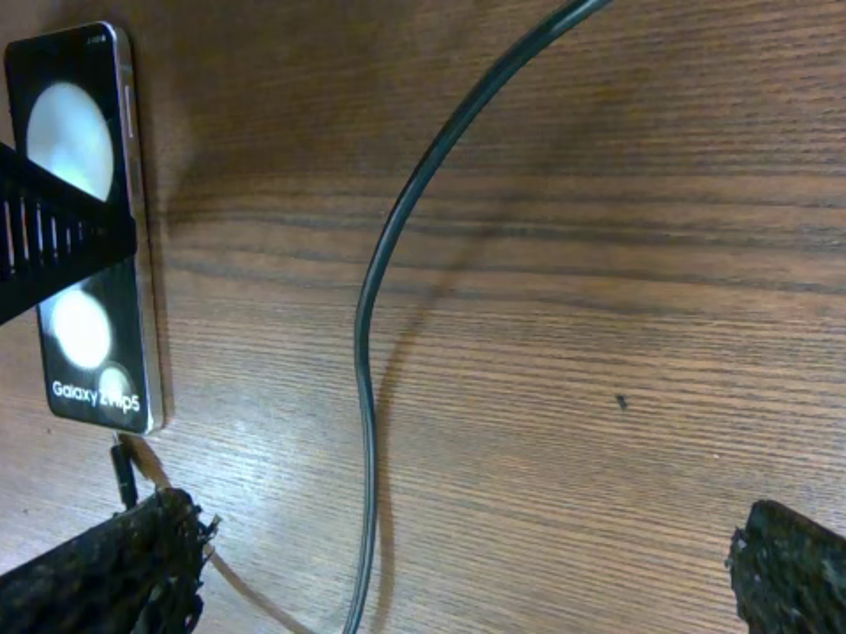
Operator: Project the fingertip-to-phone at (x=69, y=71) vector onto the approach axis: how long is it (cm)? Just the number.
Robot: 17.3
Operator: What's the horizontal offset of the phone at (x=69, y=71) from the tool tip in this view (cm)? Just the number. Use signs: + is right.
Robot: -16.3
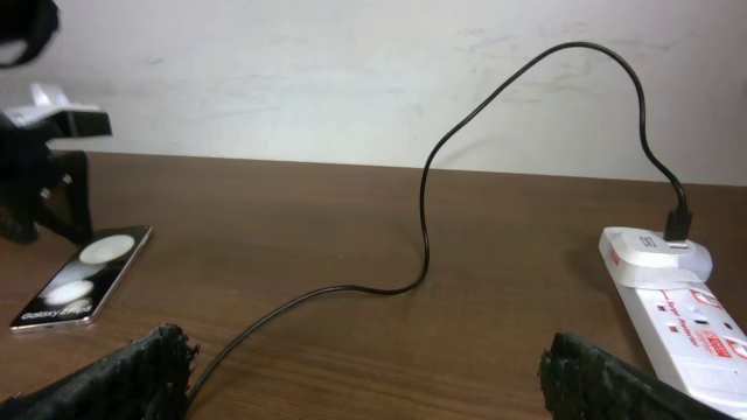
Operator: Project the fingertip-to-phone at (x=68, y=302) vector onto the approach axis: how long is it (cm)? Just the number.
Robot: 21.8
Operator: What's the horizontal offset of the phone at (x=68, y=302) from the tool tip in this view (cm)? Just the number. Use signs: + is right.
Robot: -29.4
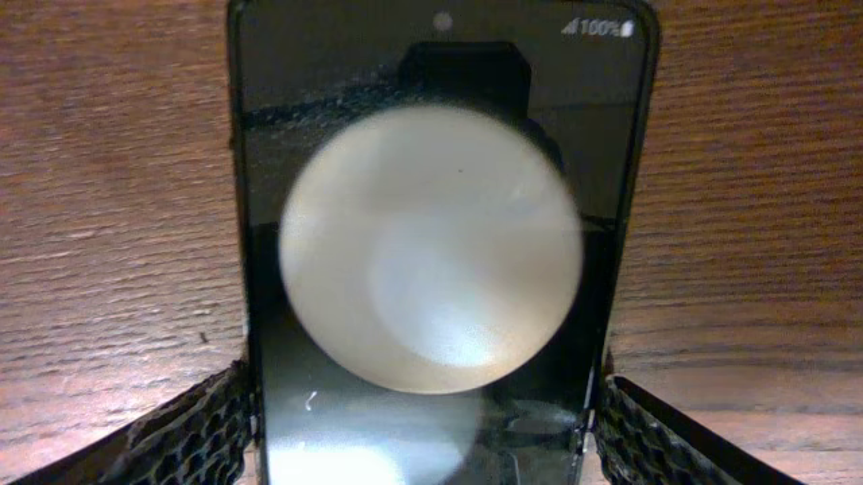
Operator: Project the fingertip-to-phone at (x=544, y=65) vector onto the approach axis: how long is it (cm)? Just the number.
Robot: 1.6
Operator: What's the horizontal offset of the phone at (x=544, y=65) from the tool tip in this view (cm)? Just the number. Positive means right.
Robot: +2.1
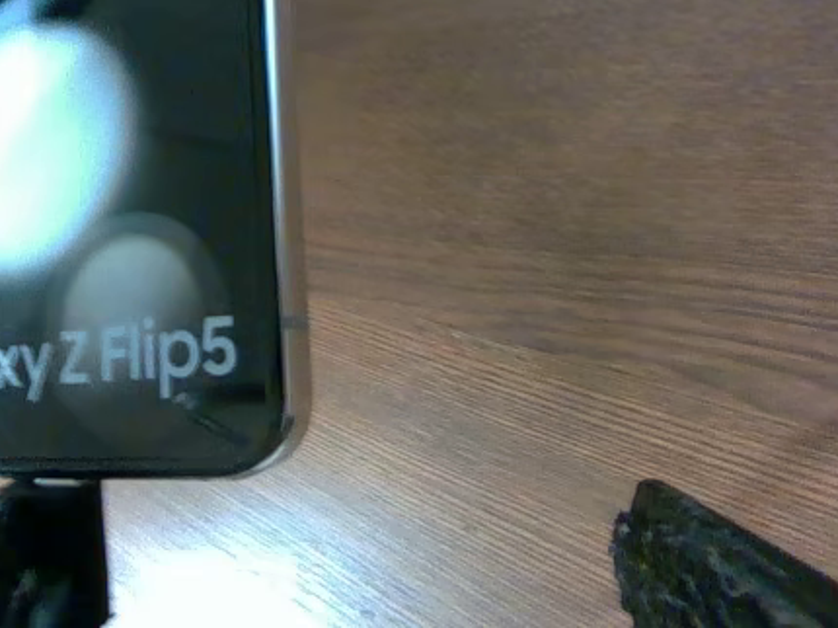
Operator: What's the horizontal offset of the phone at (x=88, y=318) from the tool tip in this view (cm)? Just the number. Positive means right.
Robot: -3.3
